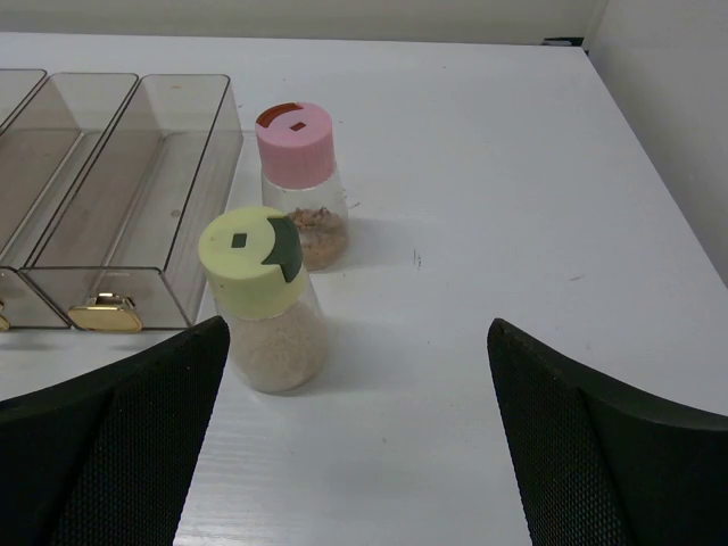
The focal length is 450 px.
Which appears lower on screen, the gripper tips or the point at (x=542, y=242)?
In the photo, the gripper tips appear lower than the point at (x=542, y=242).
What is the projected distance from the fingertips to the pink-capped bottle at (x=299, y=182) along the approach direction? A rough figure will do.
Around 0.14 m to go.
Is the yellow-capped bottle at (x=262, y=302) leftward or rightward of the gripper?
Left for the yellow-capped bottle at (x=262, y=302).
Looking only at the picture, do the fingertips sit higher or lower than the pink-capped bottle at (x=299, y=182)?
In the picture, the fingertips appear lower than the pink-capped bottle at (x=299, y=182).
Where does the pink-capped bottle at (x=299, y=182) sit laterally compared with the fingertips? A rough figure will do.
0.04 m to the left, approximately.
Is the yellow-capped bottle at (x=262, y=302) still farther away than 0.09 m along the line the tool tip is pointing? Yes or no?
No.
